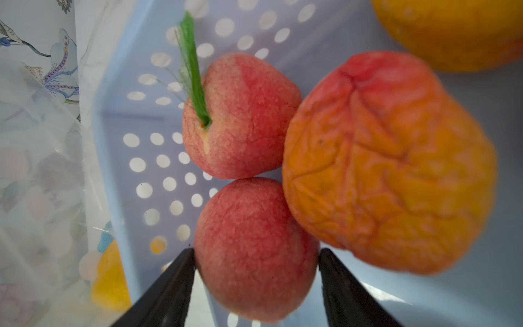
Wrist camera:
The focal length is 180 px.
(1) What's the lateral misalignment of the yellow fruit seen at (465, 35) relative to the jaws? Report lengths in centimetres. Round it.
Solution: Right: 5 cm
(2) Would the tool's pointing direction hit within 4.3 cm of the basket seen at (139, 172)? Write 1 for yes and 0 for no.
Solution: 0
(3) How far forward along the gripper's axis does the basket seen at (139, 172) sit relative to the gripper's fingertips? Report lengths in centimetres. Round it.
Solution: Roughly 3 cm
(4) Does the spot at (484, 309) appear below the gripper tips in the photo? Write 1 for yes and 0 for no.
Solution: 1
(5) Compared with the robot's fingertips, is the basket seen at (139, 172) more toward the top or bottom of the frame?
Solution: Top
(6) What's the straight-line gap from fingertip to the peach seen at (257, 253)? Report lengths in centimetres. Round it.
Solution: Roughly 3 cm
